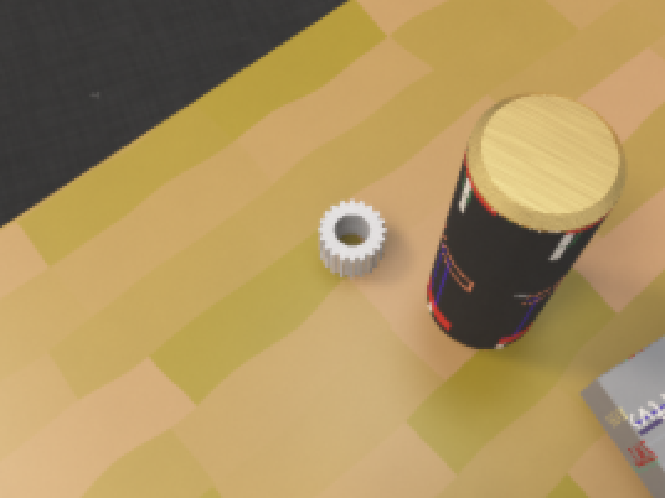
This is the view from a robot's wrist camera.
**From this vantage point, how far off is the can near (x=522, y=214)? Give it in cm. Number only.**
24.7

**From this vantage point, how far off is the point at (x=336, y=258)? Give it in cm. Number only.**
36.7

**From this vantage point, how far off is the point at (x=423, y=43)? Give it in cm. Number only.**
44.0

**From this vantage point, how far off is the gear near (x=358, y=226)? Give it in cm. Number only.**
38.2

